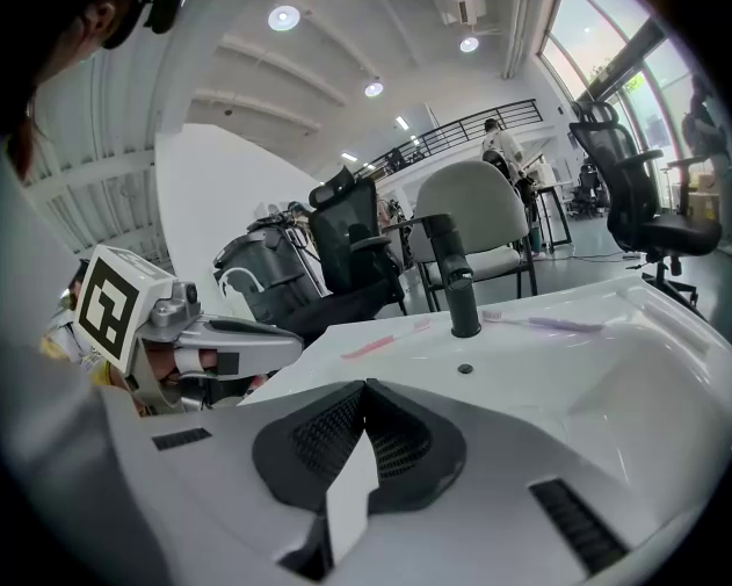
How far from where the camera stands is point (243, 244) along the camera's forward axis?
0.93m

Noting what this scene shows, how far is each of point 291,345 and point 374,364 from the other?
0.17 m

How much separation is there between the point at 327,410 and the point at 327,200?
1.17 meters

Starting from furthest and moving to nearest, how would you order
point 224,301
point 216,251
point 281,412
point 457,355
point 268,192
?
point 268,192, point 216,251, point 224,301, point 457,355, point 281,412

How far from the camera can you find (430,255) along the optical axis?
23.78 inches

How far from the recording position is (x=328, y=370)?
30.0 cm

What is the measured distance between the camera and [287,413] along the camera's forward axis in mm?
62

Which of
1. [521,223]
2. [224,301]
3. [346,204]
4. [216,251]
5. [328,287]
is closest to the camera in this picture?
[521,223]

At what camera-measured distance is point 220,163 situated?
180.7cm

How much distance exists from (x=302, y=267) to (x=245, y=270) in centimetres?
42.4

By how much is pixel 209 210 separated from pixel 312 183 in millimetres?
2505

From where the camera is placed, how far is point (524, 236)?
498 mm

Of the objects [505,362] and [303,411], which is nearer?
[303,411]

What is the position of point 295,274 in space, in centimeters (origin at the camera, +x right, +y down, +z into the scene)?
(-45.4, -11.9, 107.3)

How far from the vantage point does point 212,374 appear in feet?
0.32

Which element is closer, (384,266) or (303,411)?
(303,411)

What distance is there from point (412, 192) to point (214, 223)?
4788 mm

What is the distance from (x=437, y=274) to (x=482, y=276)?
191 millimetres

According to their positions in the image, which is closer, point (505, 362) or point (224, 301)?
point (505, 362)

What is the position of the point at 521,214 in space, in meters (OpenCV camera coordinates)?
(0.508, -0.257, 0.431)

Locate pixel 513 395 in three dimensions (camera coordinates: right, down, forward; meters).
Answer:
(0.198, 0.138, 0.174)

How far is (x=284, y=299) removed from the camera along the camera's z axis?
1.04 metres

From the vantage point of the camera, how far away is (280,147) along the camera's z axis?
11.487ft
